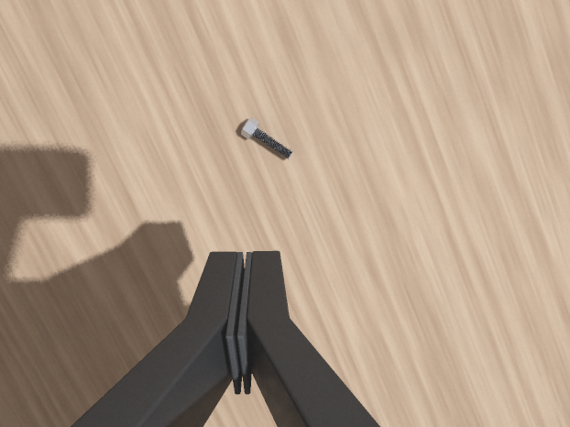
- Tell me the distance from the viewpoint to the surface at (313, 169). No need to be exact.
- 18 cm.
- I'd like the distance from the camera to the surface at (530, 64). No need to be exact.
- 17 cm.
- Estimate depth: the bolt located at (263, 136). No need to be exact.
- 17 cm.
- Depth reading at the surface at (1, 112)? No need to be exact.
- 17 cm.
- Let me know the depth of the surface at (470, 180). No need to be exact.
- 18 cm.
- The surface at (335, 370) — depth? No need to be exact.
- 19 cm.
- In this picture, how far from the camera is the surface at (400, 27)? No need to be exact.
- 17 cm.
